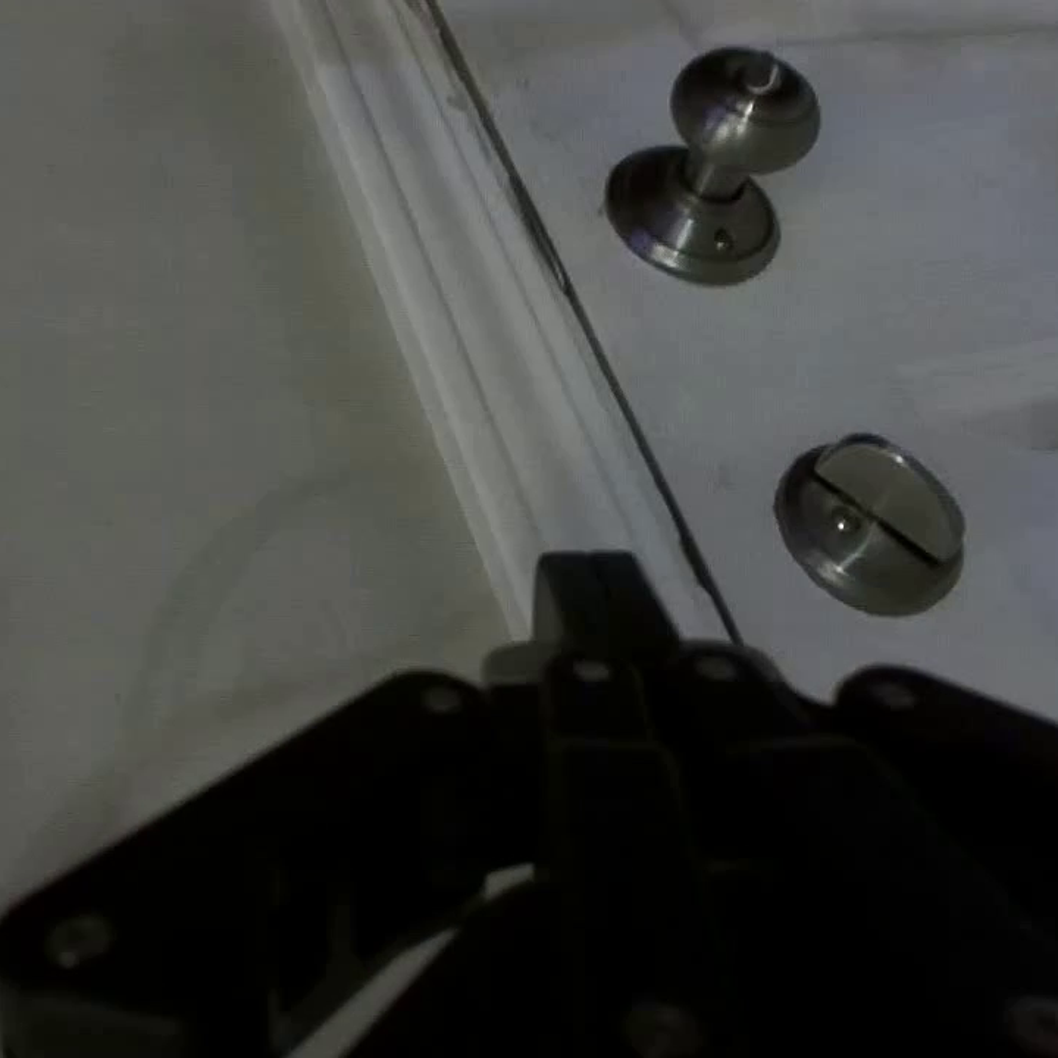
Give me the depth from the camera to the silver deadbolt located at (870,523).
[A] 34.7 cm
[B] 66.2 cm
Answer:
A
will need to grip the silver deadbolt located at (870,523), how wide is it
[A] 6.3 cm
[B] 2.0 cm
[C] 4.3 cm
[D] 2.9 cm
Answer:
A
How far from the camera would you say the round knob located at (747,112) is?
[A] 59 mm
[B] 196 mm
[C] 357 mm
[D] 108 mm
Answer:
C
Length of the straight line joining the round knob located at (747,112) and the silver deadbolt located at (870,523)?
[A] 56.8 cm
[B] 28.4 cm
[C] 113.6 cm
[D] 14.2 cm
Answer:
D
